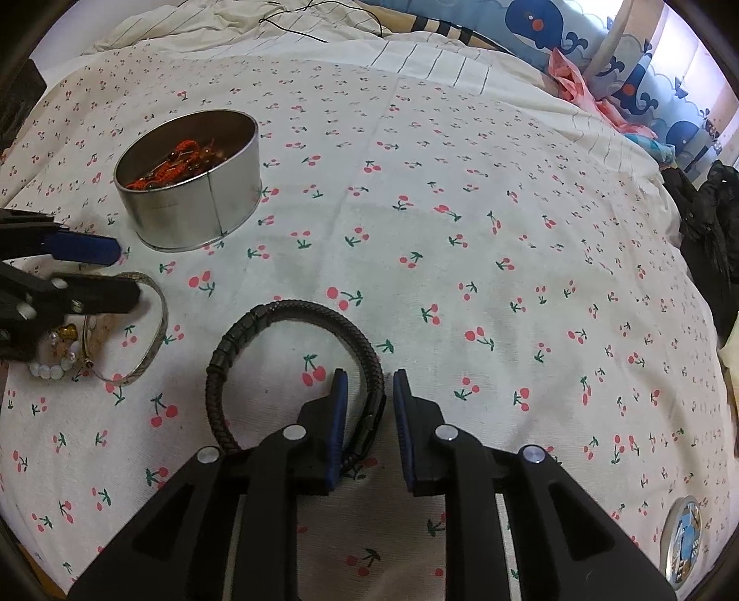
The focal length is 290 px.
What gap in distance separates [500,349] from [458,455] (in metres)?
0.092

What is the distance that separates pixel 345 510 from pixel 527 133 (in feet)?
1.541

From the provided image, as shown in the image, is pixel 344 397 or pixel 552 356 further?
pixel 552 356

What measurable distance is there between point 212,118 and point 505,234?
22.8 centimetres

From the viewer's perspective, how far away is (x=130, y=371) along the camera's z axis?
0.100m

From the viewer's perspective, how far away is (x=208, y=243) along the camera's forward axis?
5.64 inches

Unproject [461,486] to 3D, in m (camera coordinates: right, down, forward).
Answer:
(0.022, 0.042, 0.056)

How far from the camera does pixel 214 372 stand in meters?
0.104

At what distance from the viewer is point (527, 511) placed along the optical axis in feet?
0.162

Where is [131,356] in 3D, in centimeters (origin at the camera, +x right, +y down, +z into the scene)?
(-12.1, 2.4, 10.4)

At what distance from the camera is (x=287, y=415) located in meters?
0.105

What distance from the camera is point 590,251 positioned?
19.6 cm

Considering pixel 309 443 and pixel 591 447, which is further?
pixel 591 447

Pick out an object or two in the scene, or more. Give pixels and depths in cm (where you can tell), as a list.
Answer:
- cherry-print bedsheet (462, 208): 18.0 cm
- round silver metal tin (194, 203): 12.1 cm
- black braided leather bracelet (259, 323)

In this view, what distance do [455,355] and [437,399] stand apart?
26mm

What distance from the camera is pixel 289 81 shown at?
0.277 meters

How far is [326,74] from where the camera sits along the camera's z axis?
0.302 m

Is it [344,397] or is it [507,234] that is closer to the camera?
[344,397]
